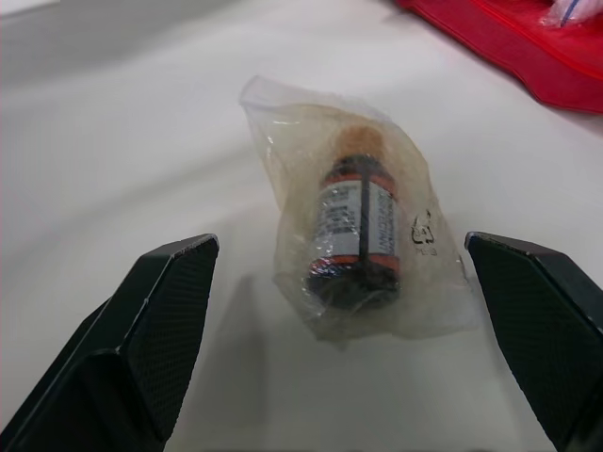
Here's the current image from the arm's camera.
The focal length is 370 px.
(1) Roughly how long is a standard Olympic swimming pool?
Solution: 50 metres
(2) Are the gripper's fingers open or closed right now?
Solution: The gripper is open.
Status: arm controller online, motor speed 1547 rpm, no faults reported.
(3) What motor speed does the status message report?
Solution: 1547 rpm
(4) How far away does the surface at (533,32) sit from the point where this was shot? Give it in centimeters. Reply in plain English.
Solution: About 18.0cm from the camera.
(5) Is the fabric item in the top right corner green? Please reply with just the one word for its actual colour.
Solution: Red
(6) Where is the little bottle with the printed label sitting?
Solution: The bottle is inside a clear plastic bag on a white surface.
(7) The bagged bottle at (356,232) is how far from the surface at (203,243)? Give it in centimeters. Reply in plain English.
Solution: The distance is about 3.8cm.
